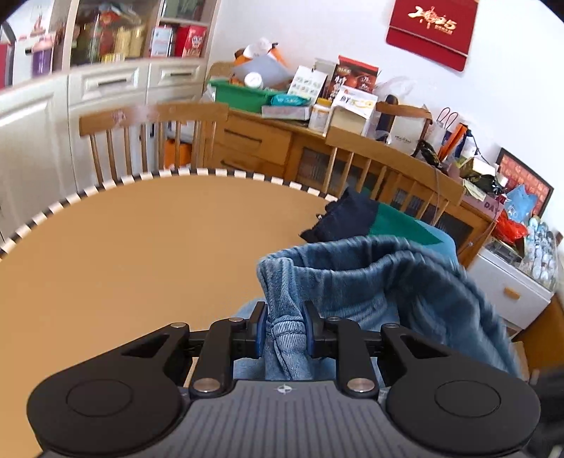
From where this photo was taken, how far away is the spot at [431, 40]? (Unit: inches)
31.5in

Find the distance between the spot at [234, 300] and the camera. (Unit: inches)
13.3in

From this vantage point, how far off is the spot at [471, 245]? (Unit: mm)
806mm

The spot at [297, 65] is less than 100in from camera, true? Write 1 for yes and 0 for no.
1

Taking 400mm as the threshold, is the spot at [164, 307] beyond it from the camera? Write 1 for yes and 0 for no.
0

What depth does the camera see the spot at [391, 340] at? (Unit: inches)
3.2in

